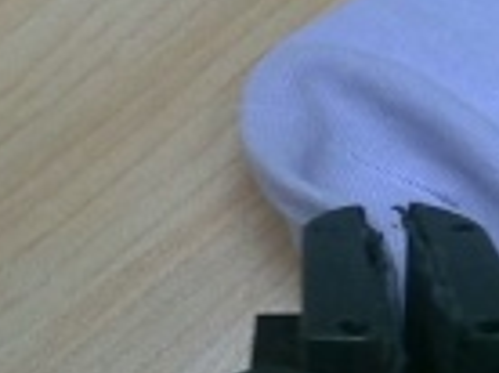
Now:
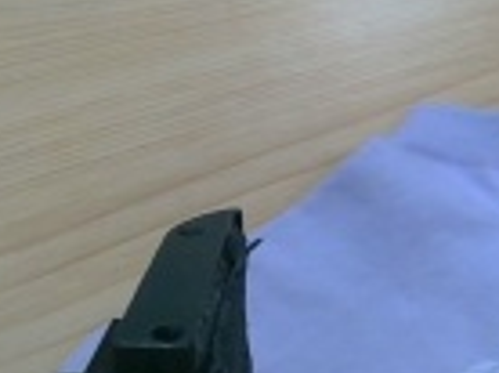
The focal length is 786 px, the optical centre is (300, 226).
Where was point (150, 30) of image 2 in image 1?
out of view
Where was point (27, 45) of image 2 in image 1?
out of view
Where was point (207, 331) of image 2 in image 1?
on the gripper
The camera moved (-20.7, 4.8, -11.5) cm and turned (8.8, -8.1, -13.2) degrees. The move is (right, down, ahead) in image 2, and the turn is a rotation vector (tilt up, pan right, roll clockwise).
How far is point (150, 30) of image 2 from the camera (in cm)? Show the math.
In image 1: out of view, so can't triangulate
Depth by eye: about 24.4 cm
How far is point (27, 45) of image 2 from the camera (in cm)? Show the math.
In image 1: out of view, so can't triangulate
Depth by eye: about 23.8 cm
